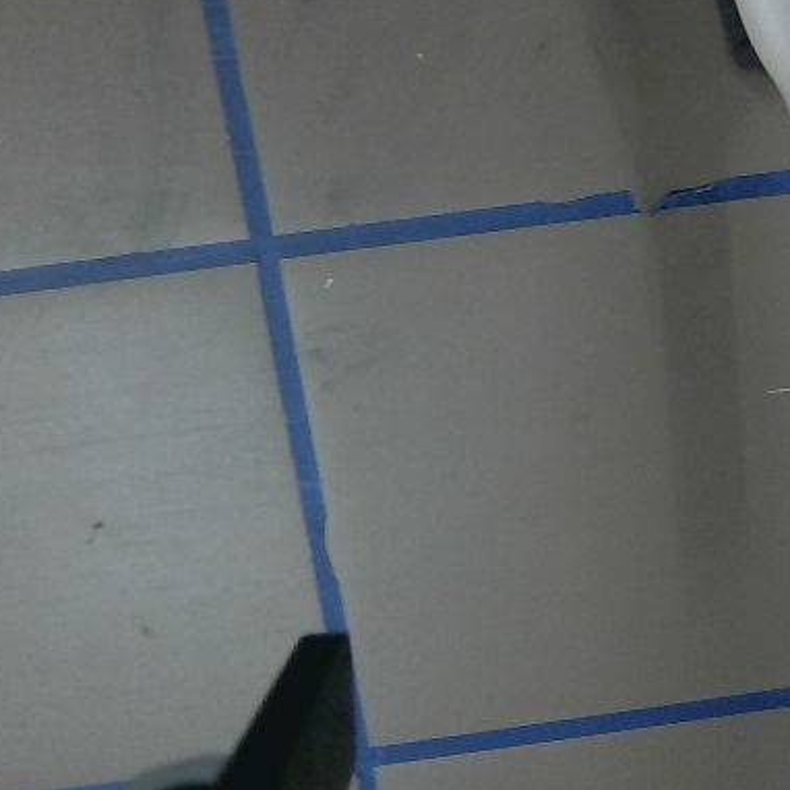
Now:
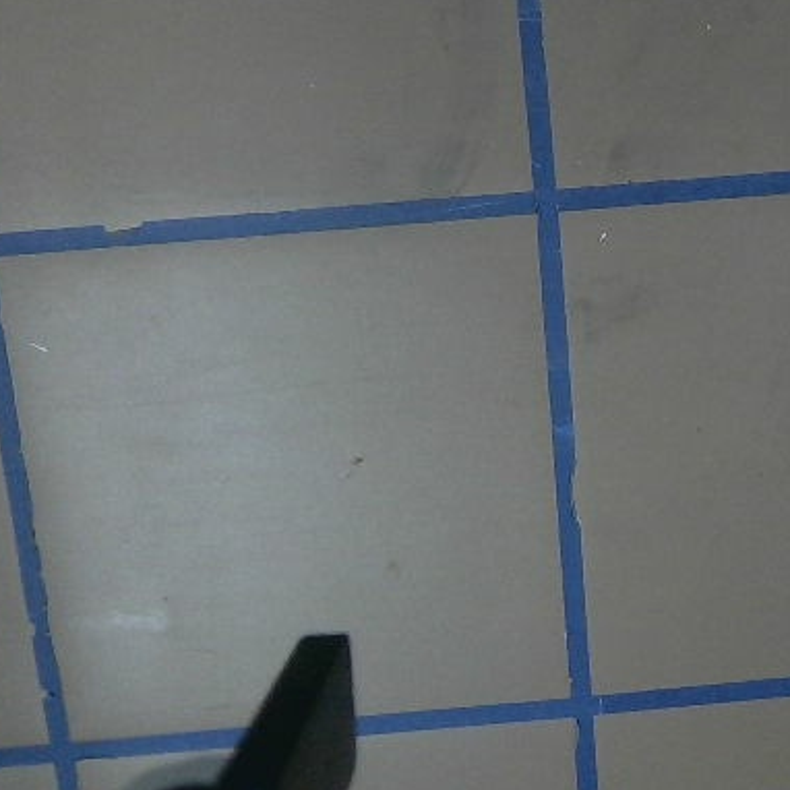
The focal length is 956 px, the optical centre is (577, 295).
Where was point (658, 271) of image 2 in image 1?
[392, 316]
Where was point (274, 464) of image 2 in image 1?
[9, 533]
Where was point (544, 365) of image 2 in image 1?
[281, 418]
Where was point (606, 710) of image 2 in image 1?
[387, 761]
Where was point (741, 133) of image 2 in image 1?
[466, 166]
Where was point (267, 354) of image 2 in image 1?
out of view
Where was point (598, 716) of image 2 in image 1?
[379, 768]
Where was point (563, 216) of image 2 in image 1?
[284, 263]
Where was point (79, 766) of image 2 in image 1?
out of view
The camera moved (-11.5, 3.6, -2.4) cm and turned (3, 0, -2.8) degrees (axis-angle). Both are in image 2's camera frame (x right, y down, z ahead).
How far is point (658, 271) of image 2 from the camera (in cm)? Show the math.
In image 1: (392, 316)
Lens distortion: small
With the camera's turn undone = (392, 316) rotated by (-3, 0, 2.8) degrees = (390, 357)
Shift in x = 390 - 658 = -268 px
Pixels from centre = 390 - 577 = -187 px
Depth = (focal length · move right - pixels from centre · move ahead) / shift = (956 · (-11.5) - (-187) · (-2.4)) / (-268) = (-10994 - 448.8) / (-268) = -11442.8 / (-268) = 42.7 cm
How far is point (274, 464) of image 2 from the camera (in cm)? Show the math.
In image 1: (9, 533)
Lens distortion: small
With the camera's turn undone = (9, 533) rotated by (-3, 0, 2.8) degrees = (-11, 558)
Shift in x = -11 - 274 = -285 px
Pixels from centre = -11 - 577 = -588 px
Depth = (focal length · move right - pixels from centre · move ahead) / shift = (956 · (-11.5) - (-588) · (-2.4)) / (-285) = (-10994 - 1411.2) / (-285) = -12405.2 / (-285) = 43.5 cm
